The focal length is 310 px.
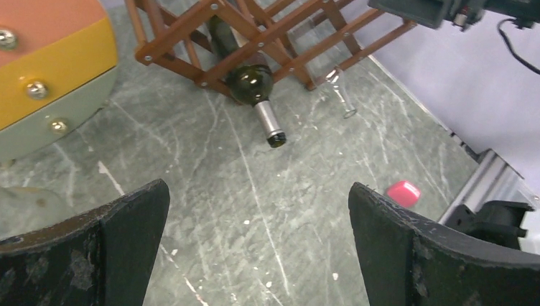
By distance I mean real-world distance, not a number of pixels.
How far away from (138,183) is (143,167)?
26mm

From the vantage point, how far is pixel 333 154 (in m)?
0.58

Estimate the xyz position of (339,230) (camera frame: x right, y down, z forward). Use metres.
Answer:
(0.115, 0.128, 0.513)

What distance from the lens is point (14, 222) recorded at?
0.723 feet

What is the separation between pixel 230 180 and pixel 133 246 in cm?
38.9

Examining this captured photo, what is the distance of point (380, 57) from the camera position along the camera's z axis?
2.528 ft

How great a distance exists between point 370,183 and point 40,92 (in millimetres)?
512

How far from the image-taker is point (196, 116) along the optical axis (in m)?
0.53

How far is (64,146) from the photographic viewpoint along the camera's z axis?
17.96 inches

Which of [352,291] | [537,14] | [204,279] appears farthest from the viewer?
[352,291]

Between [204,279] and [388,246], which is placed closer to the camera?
[388,246]

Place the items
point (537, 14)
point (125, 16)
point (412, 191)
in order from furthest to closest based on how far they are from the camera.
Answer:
point (125, 16) > point (412, 191) > point (537, 14)

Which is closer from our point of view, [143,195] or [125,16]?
[143,195]

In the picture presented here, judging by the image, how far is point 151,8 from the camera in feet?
1.33

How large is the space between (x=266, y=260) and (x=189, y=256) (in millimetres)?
112

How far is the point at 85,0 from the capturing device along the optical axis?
0.33 metres

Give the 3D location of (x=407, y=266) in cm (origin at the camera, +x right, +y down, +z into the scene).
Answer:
(3.8, 3.1, 8.4)

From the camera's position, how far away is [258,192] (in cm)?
50.5

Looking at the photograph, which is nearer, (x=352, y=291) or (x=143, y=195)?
(x=143, y=195)

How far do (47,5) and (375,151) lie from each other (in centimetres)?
54.3

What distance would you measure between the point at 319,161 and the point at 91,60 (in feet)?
1.25

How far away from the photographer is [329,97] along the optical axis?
0.64m

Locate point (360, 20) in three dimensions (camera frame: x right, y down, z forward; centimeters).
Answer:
(14.1, -20.7, 47.9)
